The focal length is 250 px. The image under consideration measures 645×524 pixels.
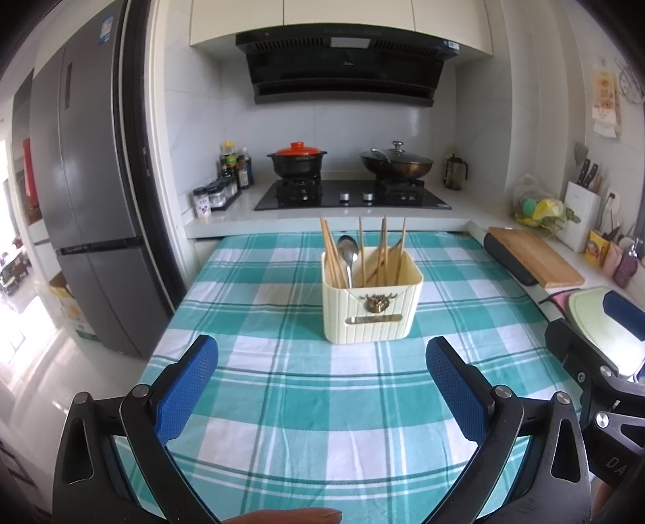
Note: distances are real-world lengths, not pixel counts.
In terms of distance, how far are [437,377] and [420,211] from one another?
83.3cm

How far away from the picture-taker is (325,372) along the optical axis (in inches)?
14.86

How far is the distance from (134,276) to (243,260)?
58.0 cm

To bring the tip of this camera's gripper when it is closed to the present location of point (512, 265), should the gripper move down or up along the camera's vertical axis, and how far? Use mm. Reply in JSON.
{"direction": "up", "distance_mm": 40}

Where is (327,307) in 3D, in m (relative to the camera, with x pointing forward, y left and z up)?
(0.393, -0.012, -0.065)

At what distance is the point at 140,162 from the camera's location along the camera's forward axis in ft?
1.912

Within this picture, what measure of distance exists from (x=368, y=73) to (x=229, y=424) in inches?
50.43

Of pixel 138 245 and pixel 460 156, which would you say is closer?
pixel 138 245

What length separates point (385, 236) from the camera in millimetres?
463

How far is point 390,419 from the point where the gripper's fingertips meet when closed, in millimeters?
266

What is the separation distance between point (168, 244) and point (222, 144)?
2.123ft

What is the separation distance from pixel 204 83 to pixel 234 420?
1.209 metres

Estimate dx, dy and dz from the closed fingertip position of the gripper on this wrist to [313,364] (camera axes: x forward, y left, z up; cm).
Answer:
(26.0, 1.1, -12.6)

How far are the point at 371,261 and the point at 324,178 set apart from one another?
35.24 inches

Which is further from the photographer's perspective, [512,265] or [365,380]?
[512,265]

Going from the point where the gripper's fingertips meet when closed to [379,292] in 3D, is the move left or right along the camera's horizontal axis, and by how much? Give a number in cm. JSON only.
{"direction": "right", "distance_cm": 8.8}

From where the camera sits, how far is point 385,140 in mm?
1157

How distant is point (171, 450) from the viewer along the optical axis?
0.778ft

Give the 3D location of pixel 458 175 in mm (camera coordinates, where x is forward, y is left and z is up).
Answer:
(1099, -722, 477)

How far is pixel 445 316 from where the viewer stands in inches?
18.38

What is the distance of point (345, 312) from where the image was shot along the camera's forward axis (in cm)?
38.4

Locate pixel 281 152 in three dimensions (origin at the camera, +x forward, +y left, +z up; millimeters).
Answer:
(925, 154, 464)

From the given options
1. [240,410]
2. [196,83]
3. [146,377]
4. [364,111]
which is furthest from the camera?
[364,111]

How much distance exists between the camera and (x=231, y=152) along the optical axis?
1.065 meters

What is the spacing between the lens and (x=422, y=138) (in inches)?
44.77

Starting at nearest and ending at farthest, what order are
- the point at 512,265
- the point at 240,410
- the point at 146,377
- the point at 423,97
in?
1. the point at 240,410
2. the point at 146,377
3. the point at 512,265
4. the point at 423,97
